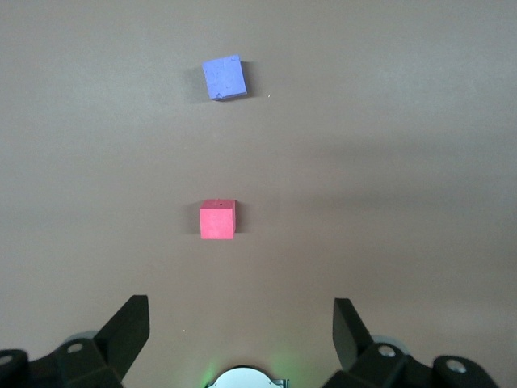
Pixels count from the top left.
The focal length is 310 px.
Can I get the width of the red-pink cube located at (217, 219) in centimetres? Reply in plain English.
Approximately 6 cm.

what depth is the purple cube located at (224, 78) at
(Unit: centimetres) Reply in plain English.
I'd estimate 51 cm.

